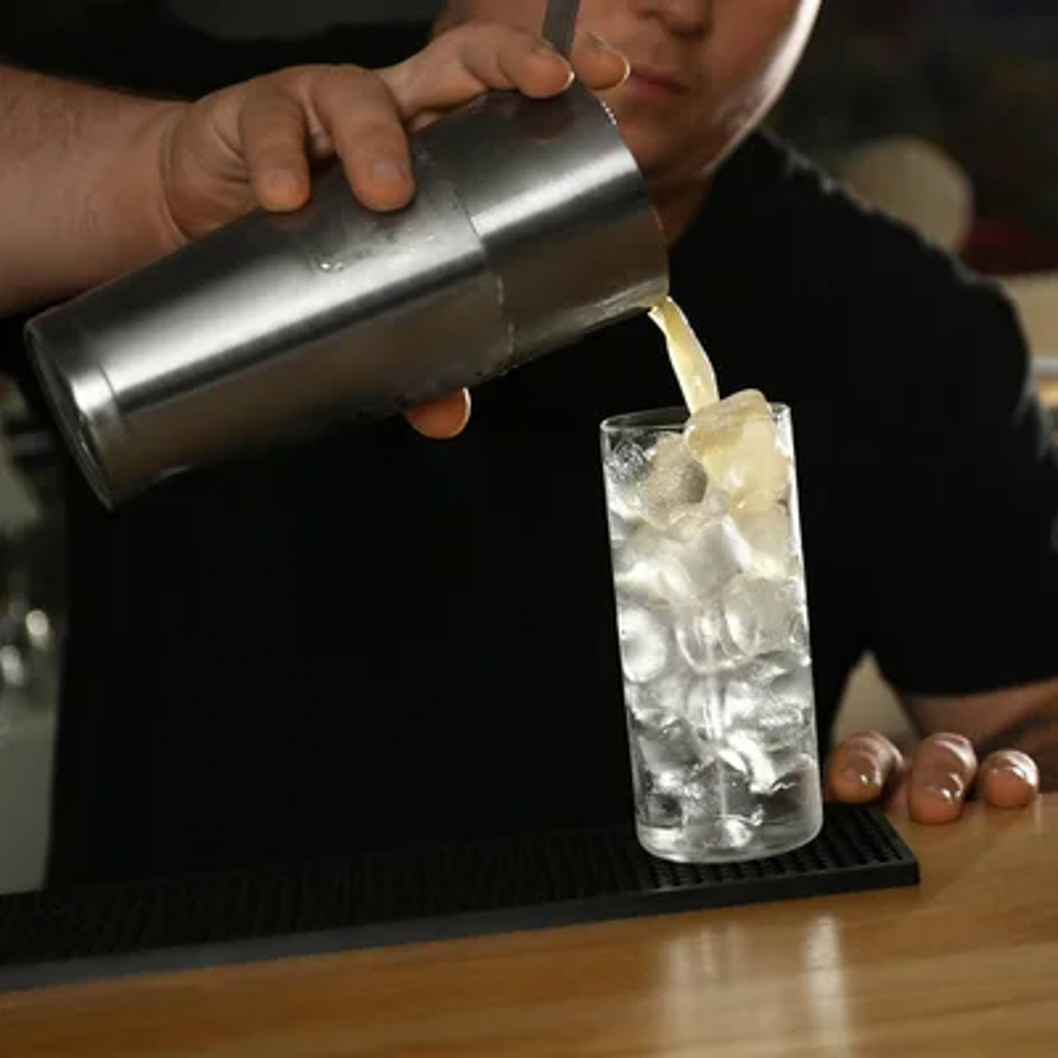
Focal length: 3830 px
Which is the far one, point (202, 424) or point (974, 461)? point (974, 461)
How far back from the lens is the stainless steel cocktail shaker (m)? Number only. 1.52
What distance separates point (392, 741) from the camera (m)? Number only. 2.18
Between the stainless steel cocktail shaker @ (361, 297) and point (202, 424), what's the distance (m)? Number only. 0.08
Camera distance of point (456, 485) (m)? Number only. 2.20
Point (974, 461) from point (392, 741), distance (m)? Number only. 0.39
